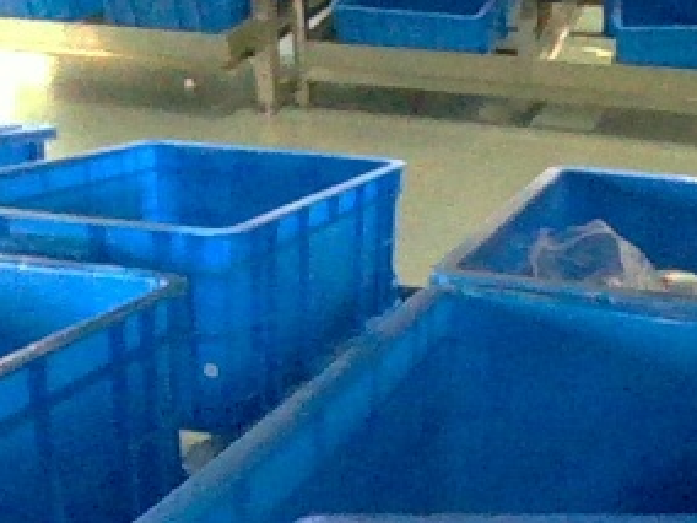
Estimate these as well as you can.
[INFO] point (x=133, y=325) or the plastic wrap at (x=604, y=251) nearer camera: point (x=133, y=325)
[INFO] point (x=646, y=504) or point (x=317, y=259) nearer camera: point (x=646, y=504)
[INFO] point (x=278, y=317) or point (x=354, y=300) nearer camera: point (x=278, y=317)
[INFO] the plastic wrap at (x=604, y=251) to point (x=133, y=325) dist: 40 centimeters
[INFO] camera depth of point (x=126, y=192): 113 centimeters
